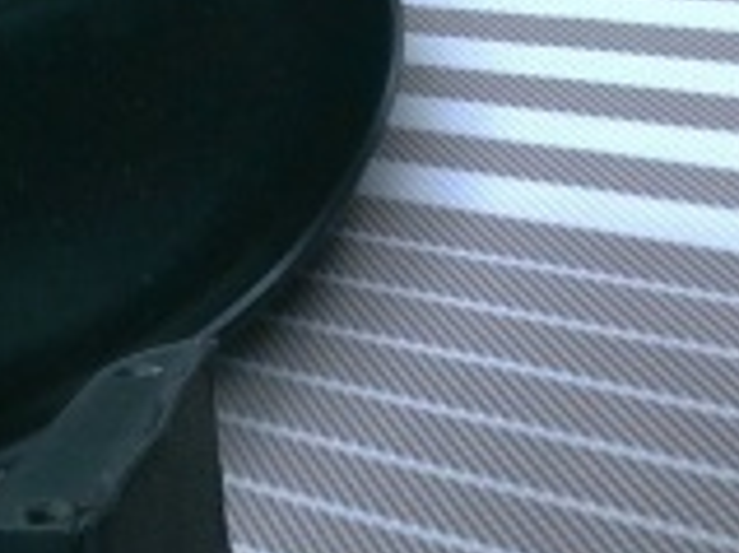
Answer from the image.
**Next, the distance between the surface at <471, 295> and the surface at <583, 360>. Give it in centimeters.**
~2.9 centimeters

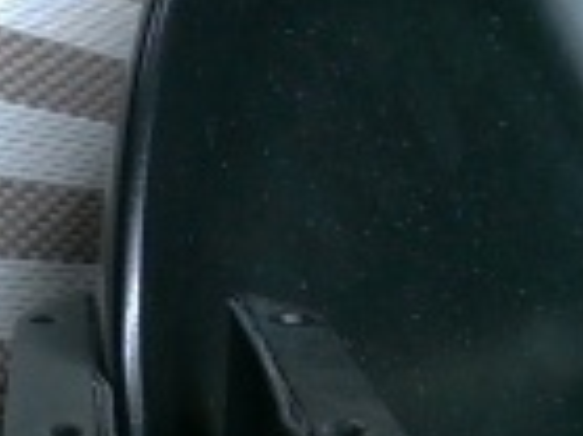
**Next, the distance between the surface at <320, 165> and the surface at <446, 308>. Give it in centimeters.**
~4.4 centimeters

